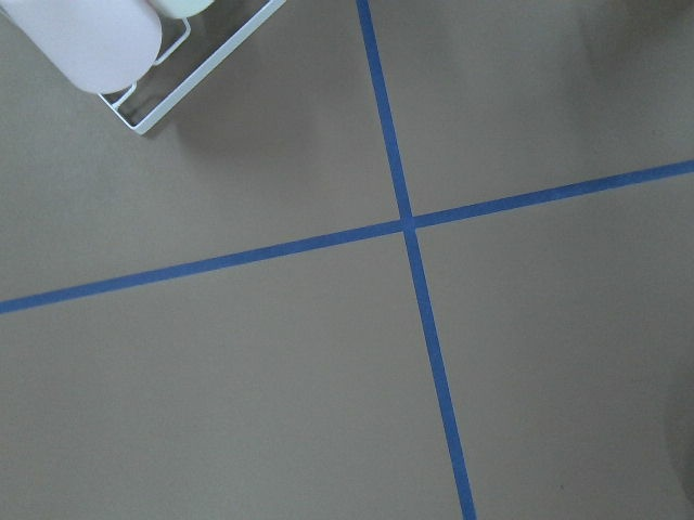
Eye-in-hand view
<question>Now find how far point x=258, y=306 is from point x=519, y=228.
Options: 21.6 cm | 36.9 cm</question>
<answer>21.6 cm</answer>
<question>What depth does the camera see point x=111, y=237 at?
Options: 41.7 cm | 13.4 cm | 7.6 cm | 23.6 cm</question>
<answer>41.7 cm</answer>
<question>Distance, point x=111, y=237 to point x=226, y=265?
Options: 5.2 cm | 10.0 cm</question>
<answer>10.0 cm</answer>
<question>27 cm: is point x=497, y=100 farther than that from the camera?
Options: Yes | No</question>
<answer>Yes</answer>
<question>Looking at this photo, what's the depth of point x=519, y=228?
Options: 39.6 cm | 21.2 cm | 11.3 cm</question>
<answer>39.6 cm</answer>
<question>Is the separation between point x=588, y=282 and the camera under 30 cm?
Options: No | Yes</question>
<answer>No</answer>
